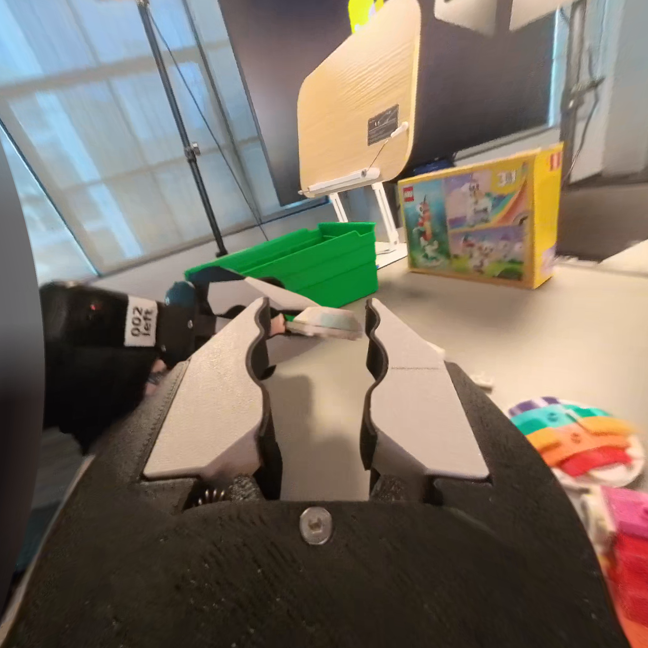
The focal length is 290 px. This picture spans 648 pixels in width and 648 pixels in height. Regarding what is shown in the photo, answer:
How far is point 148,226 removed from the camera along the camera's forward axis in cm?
253.1

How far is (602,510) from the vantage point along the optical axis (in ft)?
0.35

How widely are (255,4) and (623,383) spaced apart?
1.70 metres

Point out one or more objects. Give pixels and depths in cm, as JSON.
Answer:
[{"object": "green bin", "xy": [310, 257], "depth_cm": 37.8}]

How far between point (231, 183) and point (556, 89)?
156.38 inches

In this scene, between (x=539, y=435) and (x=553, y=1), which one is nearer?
(x=539, y=435)

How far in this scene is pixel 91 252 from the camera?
96.48 inches

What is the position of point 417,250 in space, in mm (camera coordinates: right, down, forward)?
(146, -115, 458)

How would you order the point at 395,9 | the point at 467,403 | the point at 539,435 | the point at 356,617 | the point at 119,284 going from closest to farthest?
1. the point at 356,617
2. the point at 467,403
3. the point at 539,435
4. the point at 395,9
5. the point at 119,284

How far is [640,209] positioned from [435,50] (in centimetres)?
159.2

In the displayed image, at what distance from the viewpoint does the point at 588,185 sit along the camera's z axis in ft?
12.23

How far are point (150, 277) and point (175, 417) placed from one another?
2.99 m

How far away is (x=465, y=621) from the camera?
40 millimetres

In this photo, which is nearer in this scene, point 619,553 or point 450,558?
point 450,558

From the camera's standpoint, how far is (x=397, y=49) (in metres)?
0.43

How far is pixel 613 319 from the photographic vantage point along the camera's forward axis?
0.26 metres

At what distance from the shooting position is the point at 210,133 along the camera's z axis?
2.45 m

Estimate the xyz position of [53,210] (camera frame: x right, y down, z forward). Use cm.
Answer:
(-219.2, -91.3, 227.9)
